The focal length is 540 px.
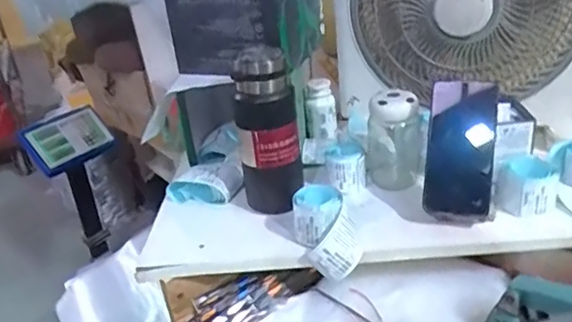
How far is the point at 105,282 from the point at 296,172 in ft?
2.092

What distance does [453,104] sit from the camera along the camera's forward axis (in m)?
0.644

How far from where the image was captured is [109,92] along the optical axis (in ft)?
5.137

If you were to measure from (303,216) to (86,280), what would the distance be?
2.313ft

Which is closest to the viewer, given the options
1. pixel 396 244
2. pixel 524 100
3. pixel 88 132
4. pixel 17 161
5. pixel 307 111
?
pixel 396 244

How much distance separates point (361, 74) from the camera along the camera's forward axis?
34.27 inches

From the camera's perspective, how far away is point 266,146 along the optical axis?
67.1cm

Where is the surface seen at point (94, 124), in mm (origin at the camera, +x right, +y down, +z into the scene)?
(-531, -102, 1497)

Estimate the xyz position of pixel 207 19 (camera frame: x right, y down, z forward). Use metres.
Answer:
(-0.108, -0.196, 0.746)

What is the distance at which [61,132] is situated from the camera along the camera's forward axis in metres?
1.393

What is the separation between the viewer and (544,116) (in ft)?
2.589

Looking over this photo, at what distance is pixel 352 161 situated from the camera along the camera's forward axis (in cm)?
73.8

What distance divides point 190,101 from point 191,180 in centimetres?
11.2

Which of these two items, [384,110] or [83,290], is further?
[83,290]

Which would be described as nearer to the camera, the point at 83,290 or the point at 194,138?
the point at 194,138

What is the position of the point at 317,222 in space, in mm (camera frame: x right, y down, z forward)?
(37, 73, 634)

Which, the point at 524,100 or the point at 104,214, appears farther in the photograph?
the point at 104,214

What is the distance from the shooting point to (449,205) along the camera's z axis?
654 millimetres

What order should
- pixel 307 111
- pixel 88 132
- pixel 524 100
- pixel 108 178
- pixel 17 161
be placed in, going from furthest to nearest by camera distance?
pixel 17 161 → pixel 108 178 → pixel 88 132 → pixel 307 111 → pixel 524 100

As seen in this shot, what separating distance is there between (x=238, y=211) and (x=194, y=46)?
0.788 feet

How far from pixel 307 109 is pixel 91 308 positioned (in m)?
0.692

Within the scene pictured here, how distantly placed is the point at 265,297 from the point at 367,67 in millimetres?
399

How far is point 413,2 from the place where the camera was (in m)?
0.796
